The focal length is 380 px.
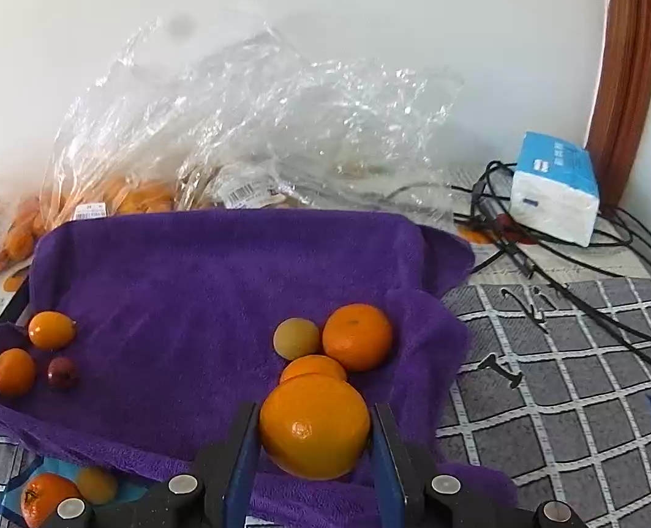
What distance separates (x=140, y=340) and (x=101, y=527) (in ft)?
0.683

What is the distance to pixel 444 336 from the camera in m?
0.195

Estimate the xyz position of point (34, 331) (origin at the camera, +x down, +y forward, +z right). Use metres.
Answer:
(0.044, 0.223, -0.223)

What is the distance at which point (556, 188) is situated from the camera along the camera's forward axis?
295 mm

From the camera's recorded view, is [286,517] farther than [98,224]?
No

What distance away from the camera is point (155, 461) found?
0.489 ft

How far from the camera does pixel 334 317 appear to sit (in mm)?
219

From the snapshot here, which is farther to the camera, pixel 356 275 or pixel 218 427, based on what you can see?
pixel 356 275

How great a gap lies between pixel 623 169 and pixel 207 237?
527 millimetres

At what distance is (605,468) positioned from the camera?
15.3 centimetres

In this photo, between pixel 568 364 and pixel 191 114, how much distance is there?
39.9cm

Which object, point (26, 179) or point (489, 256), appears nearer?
point (489, 256)

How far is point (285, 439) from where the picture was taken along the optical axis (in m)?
0.094

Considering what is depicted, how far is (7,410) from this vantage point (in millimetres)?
164

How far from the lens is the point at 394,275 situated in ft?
0.840

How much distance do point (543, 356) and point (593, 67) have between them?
41.3 cm

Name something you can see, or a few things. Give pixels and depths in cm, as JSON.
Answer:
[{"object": "pale yellow fruit", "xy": [296, 337], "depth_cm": 21.7}, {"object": "blue-white box", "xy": [555, 189], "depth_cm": 29.6}, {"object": "small yellow fruit", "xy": [96, 484], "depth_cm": 15.2}]

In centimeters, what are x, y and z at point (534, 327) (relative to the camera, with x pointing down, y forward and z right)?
(4.1, 23.9, 15.1)
